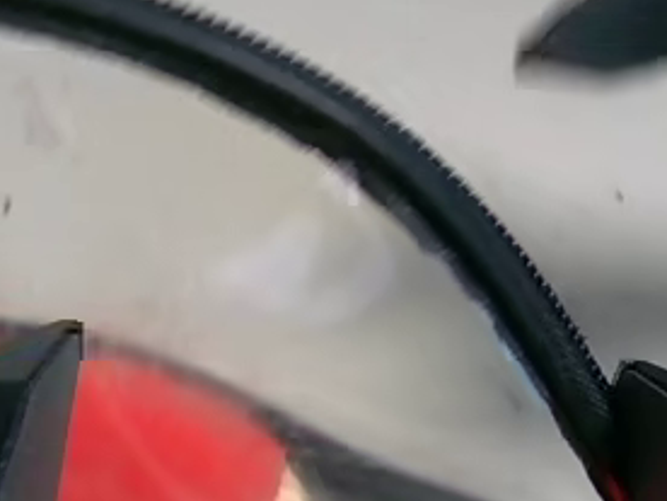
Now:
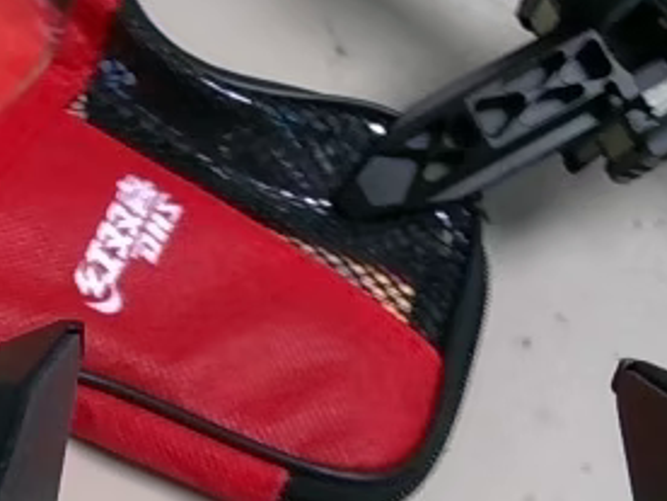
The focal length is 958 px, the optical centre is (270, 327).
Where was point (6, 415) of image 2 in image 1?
on the gripper
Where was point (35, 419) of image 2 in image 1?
on the gripper
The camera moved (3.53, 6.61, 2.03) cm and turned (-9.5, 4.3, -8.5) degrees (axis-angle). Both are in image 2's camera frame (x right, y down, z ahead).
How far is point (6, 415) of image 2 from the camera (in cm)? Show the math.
Match in image 1: it moves with the camera, so can't triangulate
Depth: about 9.7 cm
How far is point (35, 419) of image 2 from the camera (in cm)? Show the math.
Match in image 1: it moves with the camera, so can't triangulate
Depth: about 10.3 cm
